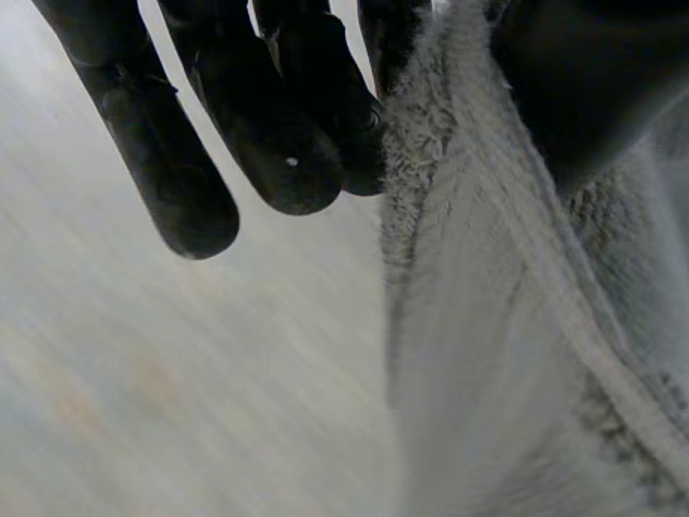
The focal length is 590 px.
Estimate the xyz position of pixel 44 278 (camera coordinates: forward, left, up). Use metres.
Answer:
(0.489, 0.245, -0.016)

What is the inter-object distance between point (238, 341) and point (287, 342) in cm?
4.2

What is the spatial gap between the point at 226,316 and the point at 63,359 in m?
0.131

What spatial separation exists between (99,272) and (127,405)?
11.3 centimetres

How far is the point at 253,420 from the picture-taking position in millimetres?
493

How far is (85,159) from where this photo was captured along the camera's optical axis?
52.4 centimetres

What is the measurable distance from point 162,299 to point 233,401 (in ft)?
0.344

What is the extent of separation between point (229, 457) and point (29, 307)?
20.2 cm

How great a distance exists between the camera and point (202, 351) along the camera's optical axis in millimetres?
499

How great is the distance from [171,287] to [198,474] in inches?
6.07

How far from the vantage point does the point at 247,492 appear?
0.478 m

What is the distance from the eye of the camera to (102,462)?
0.463m

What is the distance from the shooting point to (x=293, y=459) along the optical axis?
492 millimetres

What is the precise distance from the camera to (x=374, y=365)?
1.736ft

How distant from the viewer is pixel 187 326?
0.502 m

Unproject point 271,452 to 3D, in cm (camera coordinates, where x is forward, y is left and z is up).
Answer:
(49.0, 6.0, -16.0)

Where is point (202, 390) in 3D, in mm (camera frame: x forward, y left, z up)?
(491, 117, -109)

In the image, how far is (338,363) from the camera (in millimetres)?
522
